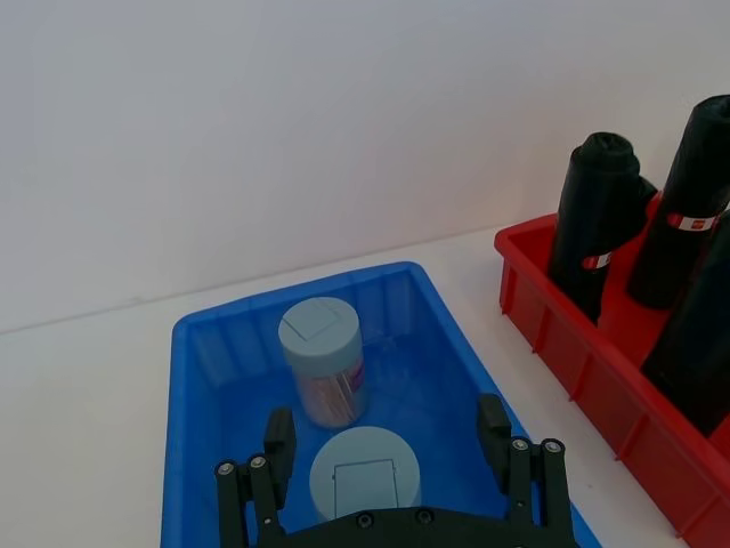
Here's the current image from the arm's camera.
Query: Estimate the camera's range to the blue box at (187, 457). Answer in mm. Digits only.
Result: 228
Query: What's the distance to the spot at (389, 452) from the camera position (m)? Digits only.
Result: 0.195
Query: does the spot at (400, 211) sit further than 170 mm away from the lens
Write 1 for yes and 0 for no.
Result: 1
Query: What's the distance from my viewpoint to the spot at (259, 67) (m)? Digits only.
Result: 0.323
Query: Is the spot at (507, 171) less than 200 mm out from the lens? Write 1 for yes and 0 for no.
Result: 0
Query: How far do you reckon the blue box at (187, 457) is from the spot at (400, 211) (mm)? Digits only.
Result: 281
